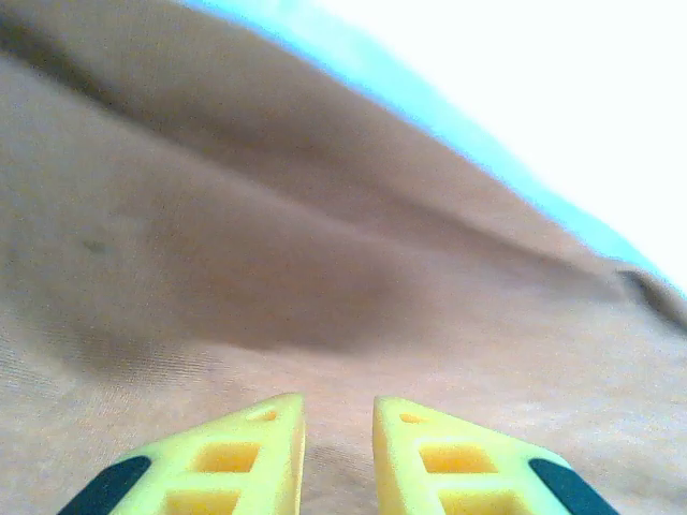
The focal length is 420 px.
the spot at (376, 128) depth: 14.1 cm.
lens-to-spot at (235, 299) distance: 13.7 cm.
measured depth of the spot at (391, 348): 15.6 cm.
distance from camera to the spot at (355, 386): 15.4 cm.
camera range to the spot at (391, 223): 14.8 cm.
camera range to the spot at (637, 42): 16.5 cm.
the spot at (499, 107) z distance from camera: 15.3 cm.
